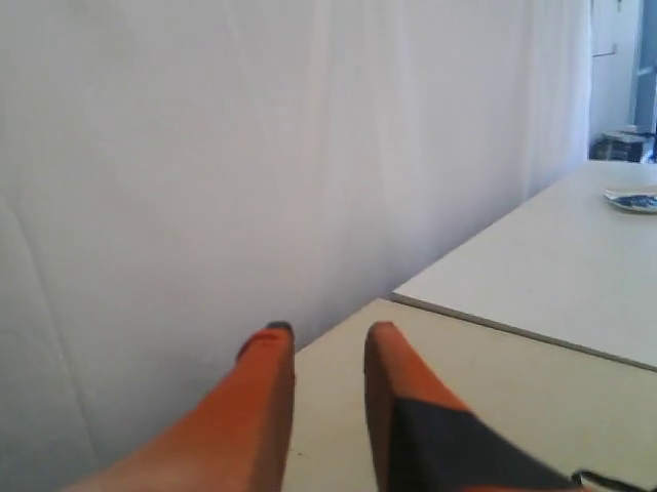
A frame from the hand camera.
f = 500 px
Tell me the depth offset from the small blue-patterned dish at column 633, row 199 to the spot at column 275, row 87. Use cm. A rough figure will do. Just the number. -64
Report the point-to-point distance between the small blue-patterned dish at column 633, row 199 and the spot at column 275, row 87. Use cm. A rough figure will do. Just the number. 117
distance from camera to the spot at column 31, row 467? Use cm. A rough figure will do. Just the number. 67
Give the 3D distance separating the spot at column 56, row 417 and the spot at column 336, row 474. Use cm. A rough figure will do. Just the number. 39
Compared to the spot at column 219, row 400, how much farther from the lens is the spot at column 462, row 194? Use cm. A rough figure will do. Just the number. 129
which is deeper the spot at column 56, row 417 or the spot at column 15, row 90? spot at column 56, row 417
